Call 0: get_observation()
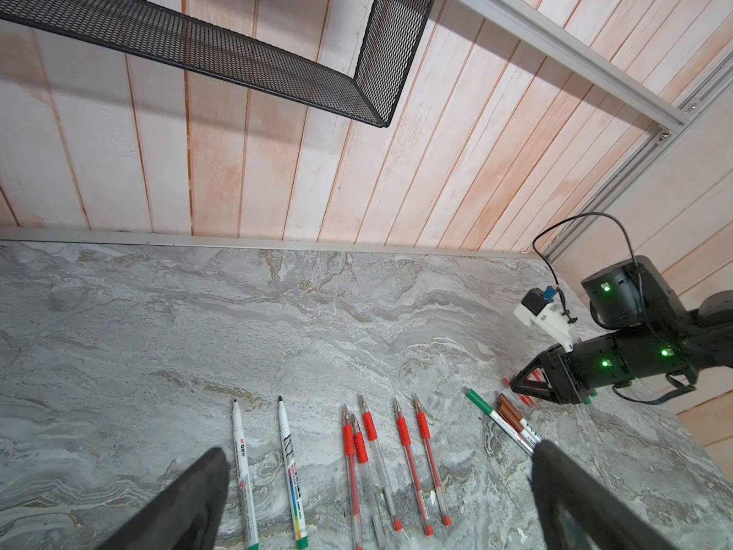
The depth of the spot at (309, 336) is 42.5 centimeters.
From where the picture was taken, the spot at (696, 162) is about 63.1 centimeters away.
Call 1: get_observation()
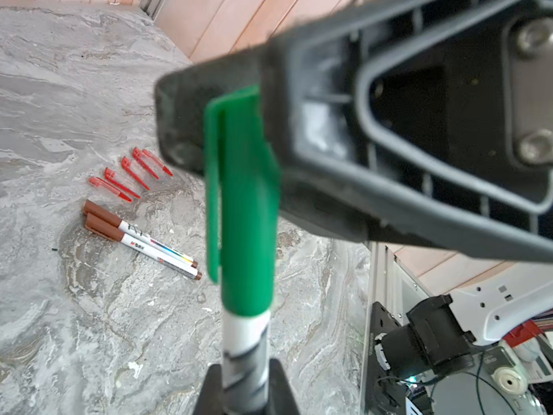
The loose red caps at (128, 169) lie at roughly 41.2 centimeters from the camera.
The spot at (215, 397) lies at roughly 8.0 centimeters from the camera.
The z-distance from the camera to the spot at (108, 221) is 34.6 centimeters.
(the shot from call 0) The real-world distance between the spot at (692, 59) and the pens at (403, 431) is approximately 81.2 centimeters.
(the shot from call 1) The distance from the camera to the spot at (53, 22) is 46.9 centimeters.
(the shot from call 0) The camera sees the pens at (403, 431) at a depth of 37.2 centimeters.
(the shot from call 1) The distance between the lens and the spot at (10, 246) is 27.6 centimeters.
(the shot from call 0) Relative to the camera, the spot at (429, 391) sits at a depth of 43.2 centimeters.
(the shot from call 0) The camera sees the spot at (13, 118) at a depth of 34.0 centimeters.
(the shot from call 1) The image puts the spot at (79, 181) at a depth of 35.8 centimeters.
